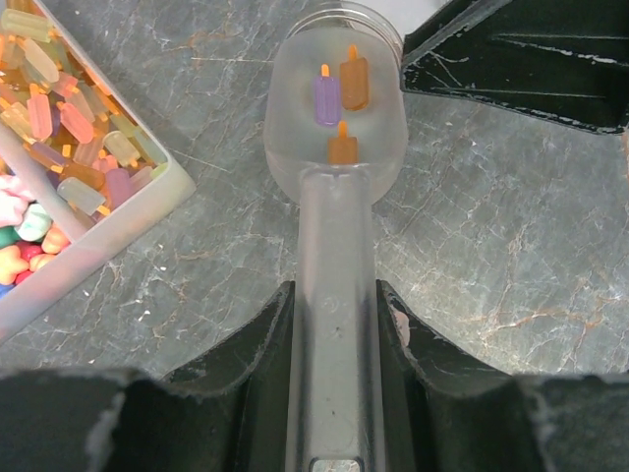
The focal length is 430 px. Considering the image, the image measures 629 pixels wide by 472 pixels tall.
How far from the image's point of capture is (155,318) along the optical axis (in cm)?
29.6

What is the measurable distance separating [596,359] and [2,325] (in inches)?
15.51

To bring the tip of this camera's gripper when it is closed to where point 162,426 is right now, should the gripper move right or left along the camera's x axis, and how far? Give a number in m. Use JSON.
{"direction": "left", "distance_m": 0.022}

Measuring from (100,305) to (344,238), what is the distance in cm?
22.8

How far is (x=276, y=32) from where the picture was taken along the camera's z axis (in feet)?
1.073

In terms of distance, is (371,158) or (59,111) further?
(59,111)

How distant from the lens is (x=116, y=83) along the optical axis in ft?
1.050

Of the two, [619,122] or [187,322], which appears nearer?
[619,122]

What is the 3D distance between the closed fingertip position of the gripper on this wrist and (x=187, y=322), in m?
0.178

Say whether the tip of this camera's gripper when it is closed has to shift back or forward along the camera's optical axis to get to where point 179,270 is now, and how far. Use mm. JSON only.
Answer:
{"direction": "forward", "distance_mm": 151}

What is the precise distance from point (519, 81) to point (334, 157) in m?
0.071

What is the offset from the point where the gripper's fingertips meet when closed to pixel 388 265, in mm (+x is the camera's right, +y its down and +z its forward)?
(46, 2, 153)

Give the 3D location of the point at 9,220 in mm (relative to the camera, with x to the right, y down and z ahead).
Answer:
(-180, -9, 262)

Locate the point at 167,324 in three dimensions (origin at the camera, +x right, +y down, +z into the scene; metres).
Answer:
(-0.099, 0.060, 0.295)

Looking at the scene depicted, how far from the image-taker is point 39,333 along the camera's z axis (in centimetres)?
29.4

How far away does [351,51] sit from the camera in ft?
0.697

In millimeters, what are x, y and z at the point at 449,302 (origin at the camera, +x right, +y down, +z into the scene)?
(97, 47, 298)

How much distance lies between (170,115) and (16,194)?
0.110 m

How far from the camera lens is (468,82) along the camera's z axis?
0.151m

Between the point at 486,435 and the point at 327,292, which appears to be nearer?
the point at 486,435

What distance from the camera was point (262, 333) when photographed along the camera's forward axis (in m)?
0.098

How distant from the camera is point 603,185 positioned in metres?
0.312

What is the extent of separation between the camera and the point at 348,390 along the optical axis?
10.8 centimetres

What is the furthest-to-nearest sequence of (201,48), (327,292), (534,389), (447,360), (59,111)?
1. (201,48)
2. (59,111)
3. (327,292)
4. (447,360)
5. (534,389)

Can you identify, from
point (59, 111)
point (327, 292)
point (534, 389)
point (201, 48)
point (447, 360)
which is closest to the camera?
point (534, 389)

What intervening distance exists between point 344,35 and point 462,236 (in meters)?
0.164

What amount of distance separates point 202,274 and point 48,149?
0.128 m
